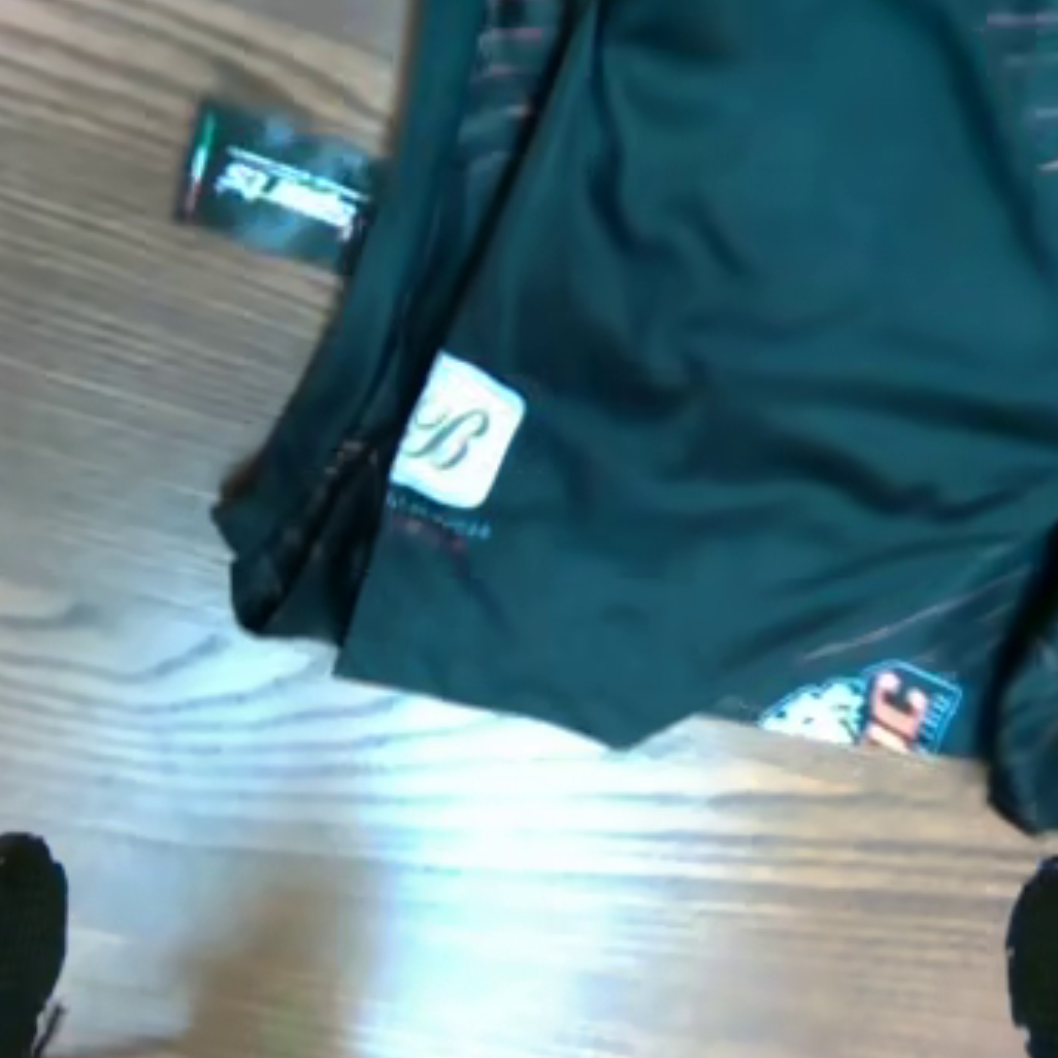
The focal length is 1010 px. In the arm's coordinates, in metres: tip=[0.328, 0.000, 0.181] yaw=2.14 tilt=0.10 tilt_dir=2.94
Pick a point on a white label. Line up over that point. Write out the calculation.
White label: at (468, 409)
Where the gripper would land: (493, 421)
Error right in the image ≈ -0.006 m
Error up in the image ≈ 0.004 m
Image right, in the arm's axes = (cos(yaw), sin(yaw)) = (cos(2.14), sin(2.14)) = (-0.539, 0.842)
Image up, in the arm's axes = (-sin(yaw), cos(yaw)) = (-0.842, -0.539)
Move = error right * image right + error up * image up = -0.006 * (-0.539, 0.842) + 0.004 * (-0.842, -0.539) = (0.000, -0.007) m
Goal = tip + move = (0.328, 0.000) + (0.000, -0.007) = (0.328, -0.007) m
Distance to move = sqrt(0.000^2 + (-0.007)^2) = 0.007 m
Lined up before the move (within 0.02 m)? 0.007 < 0.02, so yes
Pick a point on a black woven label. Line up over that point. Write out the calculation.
Black woven label: at (276, 184)
Where the gripper would land: (493, 421)
Error right in the image ≈ -0.051 m
Error up in the image ≈ 0.055 m
Image right, in the arm's axes = (cos(yaw), sin(yaw)) = (cos(2.14), sin(2.14)) = (-0.539, 0.842)
Image up, in the arm's axes = (-sin(yaw), cos(yaw)) = (-0.842, -0.539)
Move = error right * image right + error up * image up = -0.051 * (-0.539, 0.842) + 0.055 * (-0.842, -0.539) = (-0.019, -0.073) m
Goal = tip + move = (0.328, 0.000) + (-0.019, -0.073) = (0.309, -0.073) m
Distance to move = sqrt((-0.019)^2 + (-0.073)^2) = 0.075 m
Lined up before the move (within 0.02 m)? 0.075 >= 0.02, so no
